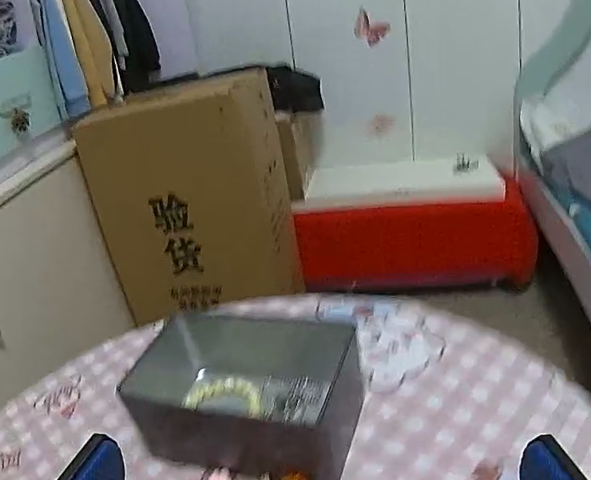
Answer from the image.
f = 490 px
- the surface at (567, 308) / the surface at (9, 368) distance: 1.58 meters
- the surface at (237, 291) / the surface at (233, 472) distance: 0.97 meters
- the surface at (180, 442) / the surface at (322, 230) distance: 1.24 meters
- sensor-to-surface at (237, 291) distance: 1.26 meters
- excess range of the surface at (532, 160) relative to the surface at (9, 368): 0.59 meters
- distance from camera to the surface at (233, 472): 0.30 meters
